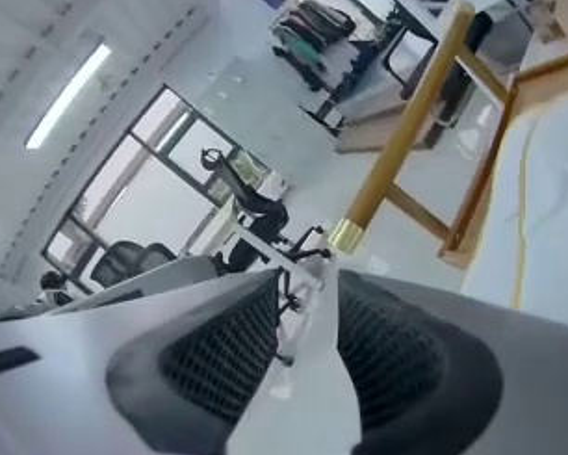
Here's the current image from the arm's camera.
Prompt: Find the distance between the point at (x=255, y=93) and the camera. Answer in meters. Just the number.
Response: 3.357

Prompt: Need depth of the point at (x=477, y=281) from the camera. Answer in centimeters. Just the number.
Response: 24.3

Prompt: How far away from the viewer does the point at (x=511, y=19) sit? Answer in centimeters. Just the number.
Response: 91.6

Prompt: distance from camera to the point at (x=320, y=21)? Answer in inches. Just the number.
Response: 124.0

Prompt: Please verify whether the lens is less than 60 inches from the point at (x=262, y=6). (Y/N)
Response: N

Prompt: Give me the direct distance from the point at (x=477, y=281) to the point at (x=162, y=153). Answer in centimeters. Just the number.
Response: 446.1

